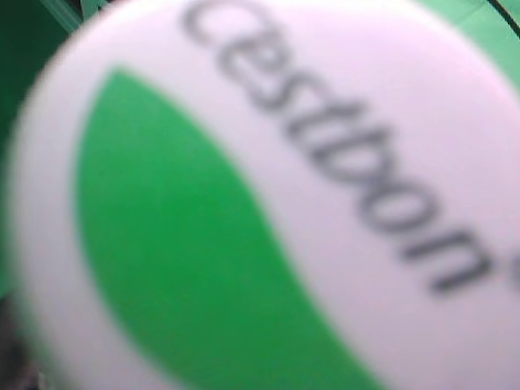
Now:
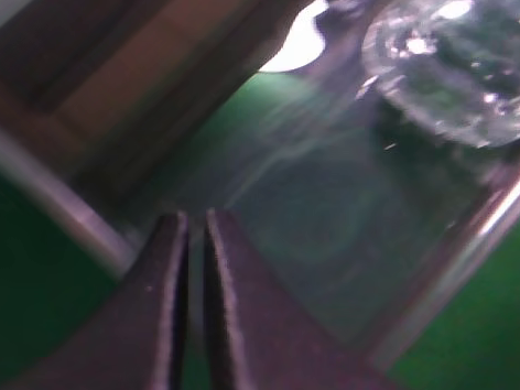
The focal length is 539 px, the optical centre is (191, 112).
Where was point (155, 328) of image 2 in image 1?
on the gripper
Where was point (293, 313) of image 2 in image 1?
on the gripper
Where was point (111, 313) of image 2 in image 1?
on the gripper
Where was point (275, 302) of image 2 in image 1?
on the gripper
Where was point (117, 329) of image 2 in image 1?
on the gripper
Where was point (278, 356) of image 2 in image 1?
on the gripper
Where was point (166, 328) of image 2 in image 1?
on the gripper
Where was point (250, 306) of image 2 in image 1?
on the gripper
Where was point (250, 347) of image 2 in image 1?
on the gripper
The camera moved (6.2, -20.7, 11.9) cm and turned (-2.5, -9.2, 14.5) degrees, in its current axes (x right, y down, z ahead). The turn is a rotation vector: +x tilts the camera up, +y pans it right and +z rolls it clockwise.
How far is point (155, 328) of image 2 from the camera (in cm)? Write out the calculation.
Match in image 1: it moves with the camera, so can't triangulate
Depth by eye ≈ 7.4 cm
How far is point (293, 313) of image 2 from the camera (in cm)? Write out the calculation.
Match in image 1: it moves with the camera, so can't triangulate
Depth by eye ≈ 7.9 cm
